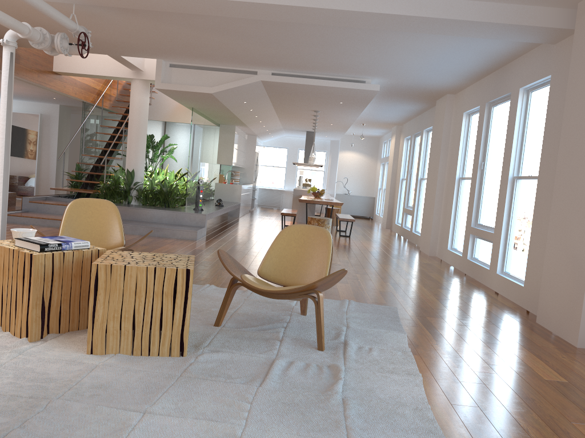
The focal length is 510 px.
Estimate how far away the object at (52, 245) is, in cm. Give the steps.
Opposite edges: (15, 245), (90, 242)
Physical size ≈ 46.9 cm
Size in pixels = √((90 - 15)² + (245 - 242)²) = 75 px
Depth = focal length · physical size / size in pixels = 510 · 46.9 / 75 = 318.9 cm
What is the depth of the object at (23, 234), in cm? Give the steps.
Opposite edges: (11, 233), (37, 231)
Physical size ≈ 16.2 cm
Size in pixels = √((37 - 11)² + (233 - 231)²) = 26 px
Depth = focal length · physical size / size in pixels = 510 · 16.2 / 26 = 317.8 cm
